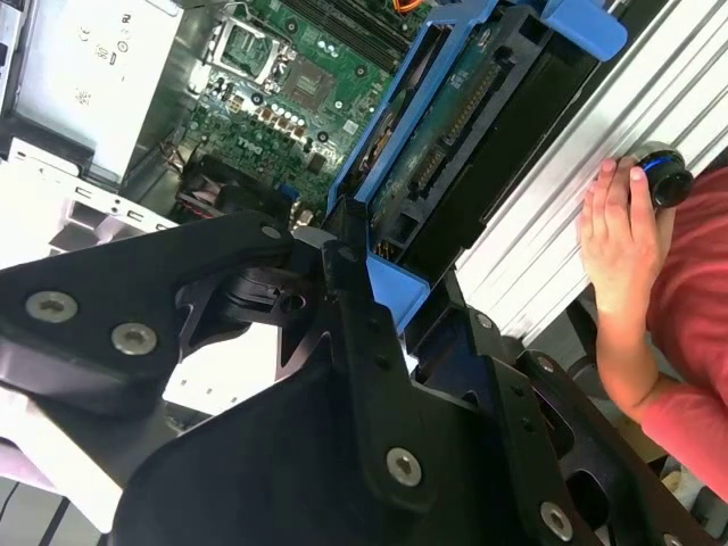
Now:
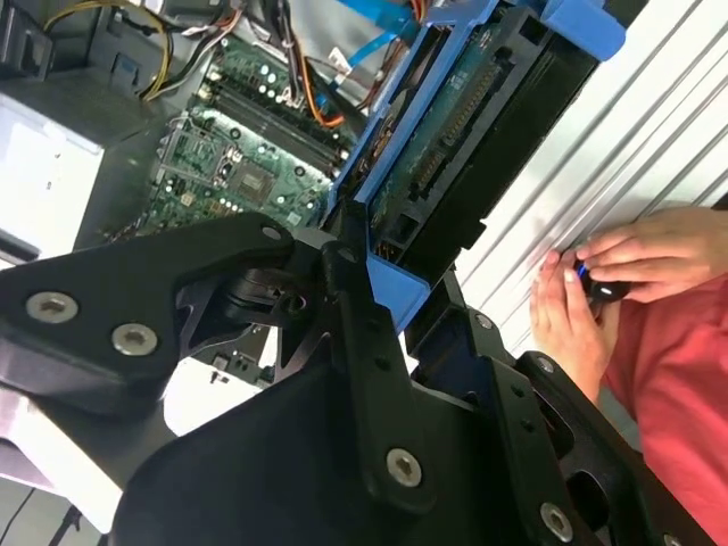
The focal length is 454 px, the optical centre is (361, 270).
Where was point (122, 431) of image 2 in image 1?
on the gripper
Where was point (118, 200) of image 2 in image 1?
[173, 96]
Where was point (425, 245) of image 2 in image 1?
moved
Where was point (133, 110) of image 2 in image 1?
out of view
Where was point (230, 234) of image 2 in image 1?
on the gripper
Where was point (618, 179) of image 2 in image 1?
[679, 77]
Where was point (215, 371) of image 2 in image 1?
hidden
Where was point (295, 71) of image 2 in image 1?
out of view
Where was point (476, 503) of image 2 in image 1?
on the gripper
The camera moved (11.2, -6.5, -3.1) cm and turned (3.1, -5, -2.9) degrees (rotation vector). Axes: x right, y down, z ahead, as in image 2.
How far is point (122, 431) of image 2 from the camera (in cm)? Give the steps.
In image 1: it moves with the camera, so can't triangulate
Depth by eye ≈ 6.5 cm
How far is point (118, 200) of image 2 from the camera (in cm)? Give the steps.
In image 1: (173, 96)
Lens distortion: small
With the camera's turn undone = (173, 96) rotated by (-3.1, 5, 2.9) degrees = (229, 121)
Parallax in x = 229 - 118 = 111 px
Pixels from centre = 229 - 361 = -132 px
Depth = (focal length * move right - pixels from centre * move ahead) / parallax = (454 * 11.2 - (-132) * (-3.1)) / 111 = (5084.8 - 409.2) / 111 = 4675.6 / 111 = 42.1 cm
